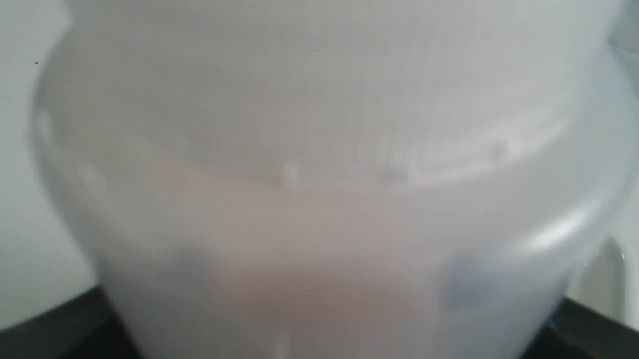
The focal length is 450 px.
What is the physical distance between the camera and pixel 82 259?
0.203 metres

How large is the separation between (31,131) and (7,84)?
0.172 feet

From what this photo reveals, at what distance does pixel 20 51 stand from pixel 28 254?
173mm

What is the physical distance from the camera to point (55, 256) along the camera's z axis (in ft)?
0.666

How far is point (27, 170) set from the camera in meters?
0.235

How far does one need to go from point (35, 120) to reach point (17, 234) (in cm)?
8.2

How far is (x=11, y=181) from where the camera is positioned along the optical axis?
230 millimetres

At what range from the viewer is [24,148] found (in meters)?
0.246

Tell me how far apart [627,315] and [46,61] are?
0.366 m

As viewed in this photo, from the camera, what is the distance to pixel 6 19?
12.97 inches

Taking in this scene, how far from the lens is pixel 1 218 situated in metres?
0.214

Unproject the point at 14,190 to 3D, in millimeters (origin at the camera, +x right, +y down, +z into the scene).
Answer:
(-154, 11, 226)

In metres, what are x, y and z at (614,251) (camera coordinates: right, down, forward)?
(0.155, 0.043, 0.235)

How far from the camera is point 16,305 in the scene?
186 mm

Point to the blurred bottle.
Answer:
(319, 174)
